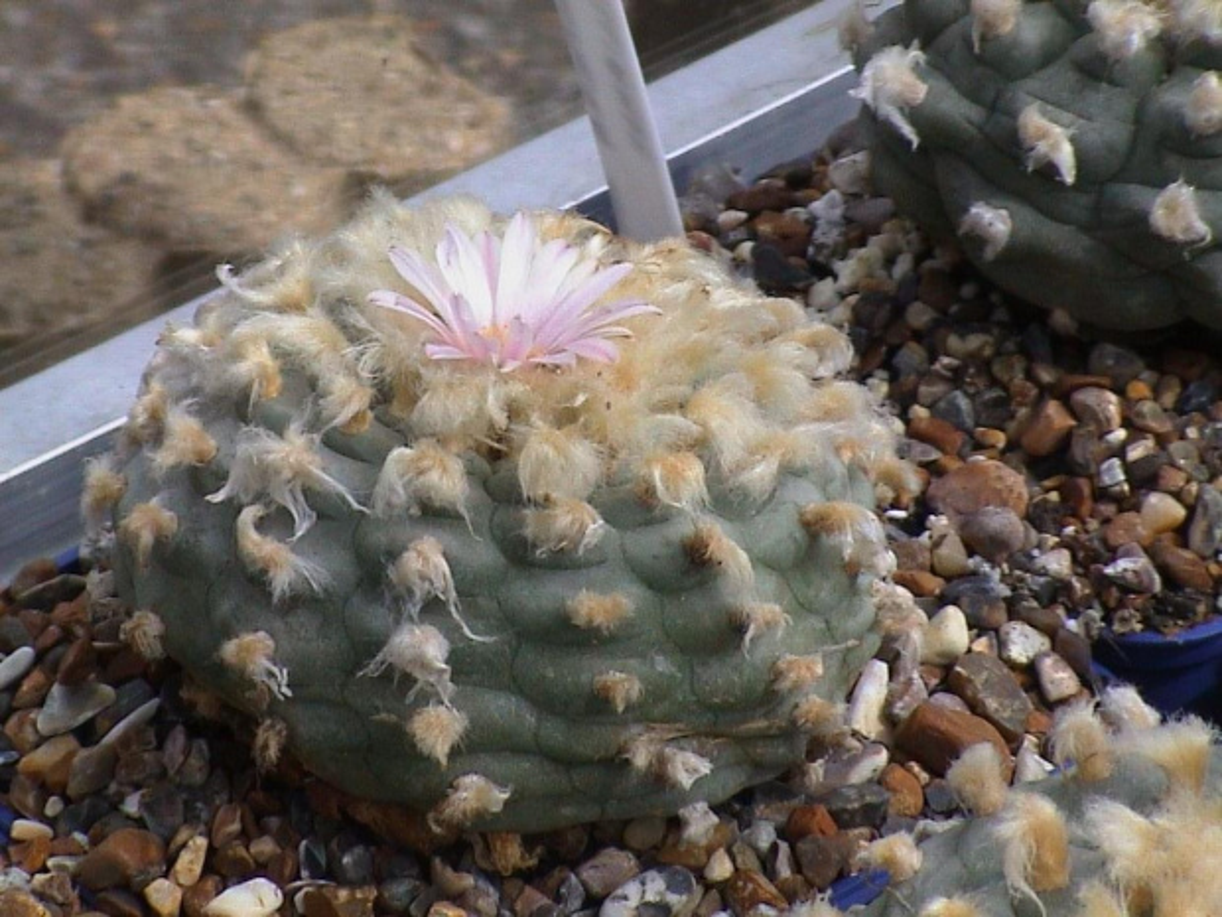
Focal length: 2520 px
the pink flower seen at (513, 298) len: 2.8cm.
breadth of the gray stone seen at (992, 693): 0.9cm.
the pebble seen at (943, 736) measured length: 1.1cm.
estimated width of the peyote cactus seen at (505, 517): 7.7cm.
